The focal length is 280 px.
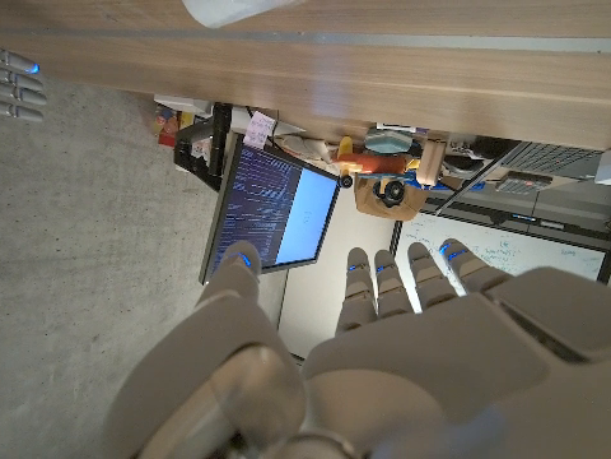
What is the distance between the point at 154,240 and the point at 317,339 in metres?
1.634

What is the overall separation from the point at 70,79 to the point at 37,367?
83.2 centimetres

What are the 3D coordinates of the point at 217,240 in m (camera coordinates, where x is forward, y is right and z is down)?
(0.743, -0.222, 0.027)

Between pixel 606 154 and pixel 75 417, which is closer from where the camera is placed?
pixel 606 154

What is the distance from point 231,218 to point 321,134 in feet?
1.384

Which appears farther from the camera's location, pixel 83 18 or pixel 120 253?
pixel 120 253

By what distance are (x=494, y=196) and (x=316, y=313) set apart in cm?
160.0

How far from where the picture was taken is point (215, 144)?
75.9cm

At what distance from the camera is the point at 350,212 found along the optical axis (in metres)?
2.324

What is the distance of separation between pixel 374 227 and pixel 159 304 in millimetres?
1545

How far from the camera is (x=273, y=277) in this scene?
2399mm

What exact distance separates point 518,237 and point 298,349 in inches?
74.86

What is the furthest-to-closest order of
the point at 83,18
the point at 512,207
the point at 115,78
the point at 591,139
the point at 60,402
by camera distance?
the point at 512,207, the point at 60,402, the point at 115,78, the point at 83,18, the point at 591,139

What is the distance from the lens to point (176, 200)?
1.355 meters

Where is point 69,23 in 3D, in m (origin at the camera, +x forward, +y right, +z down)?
(0.453, -0.339, -0.273)

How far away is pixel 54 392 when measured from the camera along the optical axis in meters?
1.034

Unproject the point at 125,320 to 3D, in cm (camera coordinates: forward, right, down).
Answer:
(122.8, -74.3, 35.1)

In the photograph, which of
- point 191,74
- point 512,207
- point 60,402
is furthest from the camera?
point 512,207

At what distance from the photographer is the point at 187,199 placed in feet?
4.626

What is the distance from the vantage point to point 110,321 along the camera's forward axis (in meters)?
1.173

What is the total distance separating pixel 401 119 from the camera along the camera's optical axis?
19.19 inches

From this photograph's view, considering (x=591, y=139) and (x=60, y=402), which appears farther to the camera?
(x=60, y=402)

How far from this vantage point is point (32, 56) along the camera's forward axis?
2.333 feet
